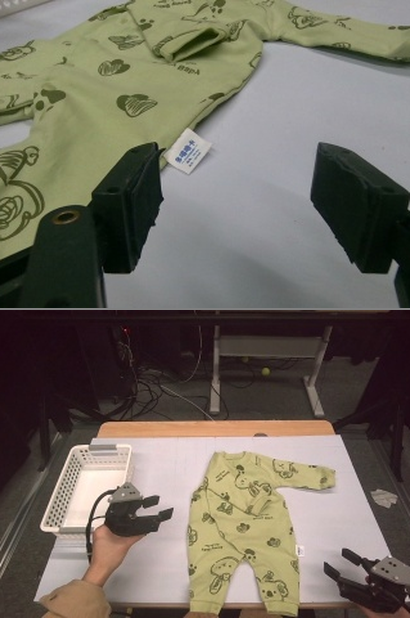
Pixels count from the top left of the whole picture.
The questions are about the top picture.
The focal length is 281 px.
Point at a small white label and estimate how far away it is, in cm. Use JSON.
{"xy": [188, 151], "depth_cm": 17.4}
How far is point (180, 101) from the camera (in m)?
0.202
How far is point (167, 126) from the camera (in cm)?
18.4
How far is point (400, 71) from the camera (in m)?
0.235
